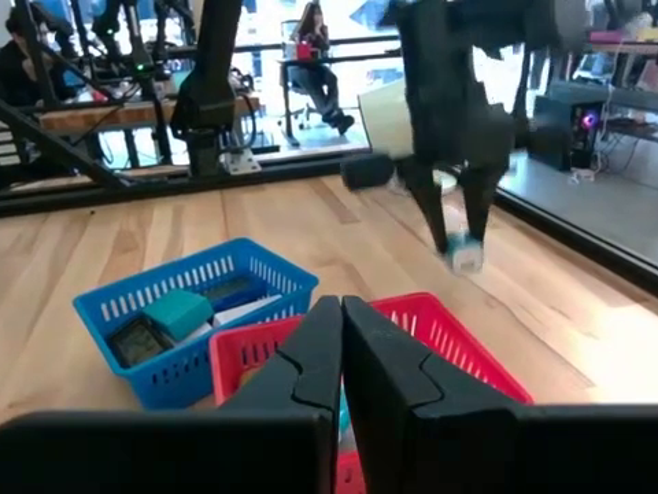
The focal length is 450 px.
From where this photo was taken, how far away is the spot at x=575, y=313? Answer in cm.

39 centimetres

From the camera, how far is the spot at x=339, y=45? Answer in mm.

3922 millimetres

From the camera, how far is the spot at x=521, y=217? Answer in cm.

56 centimetres

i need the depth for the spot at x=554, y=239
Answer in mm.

513 millimetres

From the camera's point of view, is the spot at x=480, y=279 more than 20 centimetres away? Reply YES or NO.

YES

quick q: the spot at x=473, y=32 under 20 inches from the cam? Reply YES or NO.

YES

